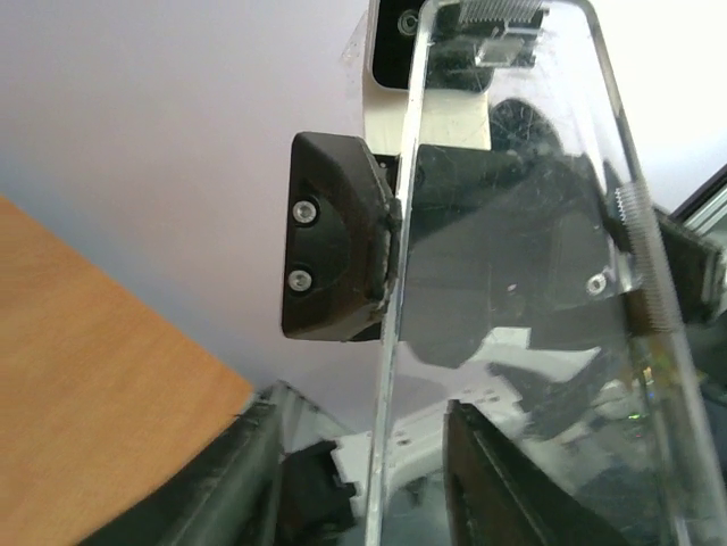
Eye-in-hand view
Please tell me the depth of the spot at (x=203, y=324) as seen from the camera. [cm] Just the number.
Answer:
70.7
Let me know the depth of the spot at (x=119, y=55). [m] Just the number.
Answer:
0.603
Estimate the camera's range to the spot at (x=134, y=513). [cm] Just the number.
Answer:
5.3
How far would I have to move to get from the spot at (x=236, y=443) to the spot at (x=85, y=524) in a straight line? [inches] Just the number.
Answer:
16.6
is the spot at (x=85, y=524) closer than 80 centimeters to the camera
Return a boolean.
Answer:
True
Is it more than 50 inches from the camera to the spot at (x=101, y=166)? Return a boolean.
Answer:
False
